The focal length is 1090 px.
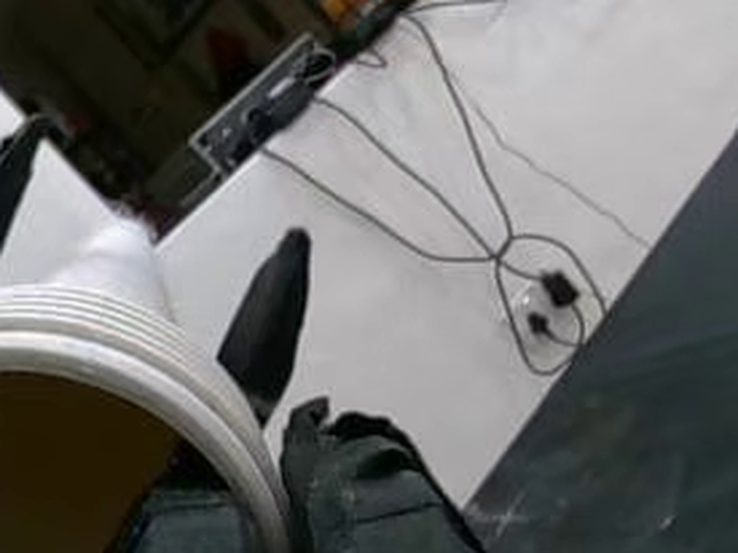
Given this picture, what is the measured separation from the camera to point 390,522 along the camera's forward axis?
76mm

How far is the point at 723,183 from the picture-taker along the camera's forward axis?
2.330 feet

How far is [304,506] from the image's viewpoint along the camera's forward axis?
0.281ft

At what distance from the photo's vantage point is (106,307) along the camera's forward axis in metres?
0.091

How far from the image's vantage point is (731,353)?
51.1cm

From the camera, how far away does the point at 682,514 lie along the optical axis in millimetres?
425

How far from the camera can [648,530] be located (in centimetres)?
43.1

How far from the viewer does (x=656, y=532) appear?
42.5 cm
